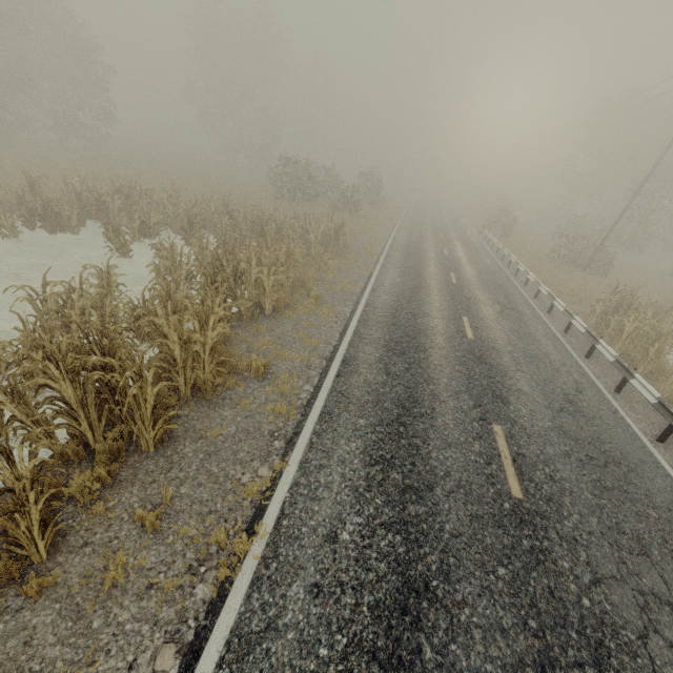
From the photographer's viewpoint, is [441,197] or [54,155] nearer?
[54,155]

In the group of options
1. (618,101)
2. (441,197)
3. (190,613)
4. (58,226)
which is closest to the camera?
(190,613)

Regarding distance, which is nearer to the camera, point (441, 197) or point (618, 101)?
point (618, 101)

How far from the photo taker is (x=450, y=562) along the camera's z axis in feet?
14.3

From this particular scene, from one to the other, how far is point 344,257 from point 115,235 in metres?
9.75

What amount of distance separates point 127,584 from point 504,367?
908cm

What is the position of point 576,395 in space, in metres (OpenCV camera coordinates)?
(6.24, 1.54, 8.74)

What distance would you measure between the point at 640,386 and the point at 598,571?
614 centimetres

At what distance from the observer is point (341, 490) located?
16.7 feet

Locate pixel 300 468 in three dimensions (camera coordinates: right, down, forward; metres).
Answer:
(-0.58, 2.10, 5.35)

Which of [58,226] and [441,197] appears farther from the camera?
[441,197]

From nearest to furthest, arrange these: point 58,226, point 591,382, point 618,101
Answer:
point 591,382, point 58,226, point 618,101

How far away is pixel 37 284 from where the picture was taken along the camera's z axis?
10891 mm

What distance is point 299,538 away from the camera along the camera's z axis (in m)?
4.37

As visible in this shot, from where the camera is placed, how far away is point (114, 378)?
185 inches

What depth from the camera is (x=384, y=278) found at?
14750 mm

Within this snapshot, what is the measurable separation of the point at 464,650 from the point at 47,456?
20.4ft

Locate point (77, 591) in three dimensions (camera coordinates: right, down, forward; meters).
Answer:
(-2.82, 2.77, 3.66)

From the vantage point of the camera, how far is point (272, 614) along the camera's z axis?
363cm

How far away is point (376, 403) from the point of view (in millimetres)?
7027

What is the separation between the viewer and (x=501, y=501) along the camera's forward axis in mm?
5336

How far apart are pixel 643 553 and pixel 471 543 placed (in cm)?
274
